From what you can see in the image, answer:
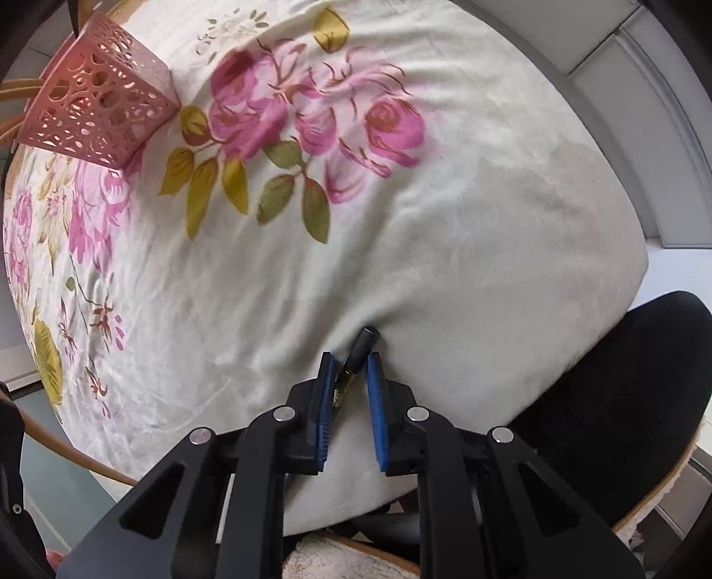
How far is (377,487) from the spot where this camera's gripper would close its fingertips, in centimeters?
7.9

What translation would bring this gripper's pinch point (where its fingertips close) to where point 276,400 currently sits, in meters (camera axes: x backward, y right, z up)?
(-0.005, -0.041, -0.019)

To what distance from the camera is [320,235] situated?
124 millimetres

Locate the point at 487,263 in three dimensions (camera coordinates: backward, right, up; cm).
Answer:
(-11.7, 6.4, 1.5)

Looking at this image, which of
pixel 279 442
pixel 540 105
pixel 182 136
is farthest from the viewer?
pixel 182 136

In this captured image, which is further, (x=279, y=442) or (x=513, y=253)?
(x=513, y=253)

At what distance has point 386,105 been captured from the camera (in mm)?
114

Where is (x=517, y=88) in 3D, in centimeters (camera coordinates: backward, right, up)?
(-10.2, 9.6, 11.9)

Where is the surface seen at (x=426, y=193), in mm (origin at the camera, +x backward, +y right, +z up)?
(-117, 35, 47)

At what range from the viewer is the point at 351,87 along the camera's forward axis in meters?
0.114

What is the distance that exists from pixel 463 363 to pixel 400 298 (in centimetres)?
4.5

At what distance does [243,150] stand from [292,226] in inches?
2.10

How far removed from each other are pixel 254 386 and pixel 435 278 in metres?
0.107

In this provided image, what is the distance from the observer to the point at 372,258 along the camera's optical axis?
4.83 inches

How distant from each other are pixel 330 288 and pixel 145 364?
0.452 ft

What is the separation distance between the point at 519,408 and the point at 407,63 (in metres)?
0.201

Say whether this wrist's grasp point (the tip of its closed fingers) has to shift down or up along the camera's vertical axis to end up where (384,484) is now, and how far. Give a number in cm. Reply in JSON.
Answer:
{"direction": "down", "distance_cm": 7.6}

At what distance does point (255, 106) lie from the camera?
12.0cm

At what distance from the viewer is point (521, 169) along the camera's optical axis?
10.9 centimetres

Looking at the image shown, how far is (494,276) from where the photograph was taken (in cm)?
11.7

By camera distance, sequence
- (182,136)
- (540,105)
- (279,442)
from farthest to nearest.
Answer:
(182,136) > (540,105) > (279,442)

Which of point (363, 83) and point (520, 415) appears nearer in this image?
point (363, 83)

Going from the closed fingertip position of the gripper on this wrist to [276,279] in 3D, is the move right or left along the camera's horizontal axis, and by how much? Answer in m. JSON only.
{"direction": "left", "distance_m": 0.037}

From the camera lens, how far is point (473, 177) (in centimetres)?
11.4

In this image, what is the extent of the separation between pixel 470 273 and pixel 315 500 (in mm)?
163

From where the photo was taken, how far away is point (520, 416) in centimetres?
13.8
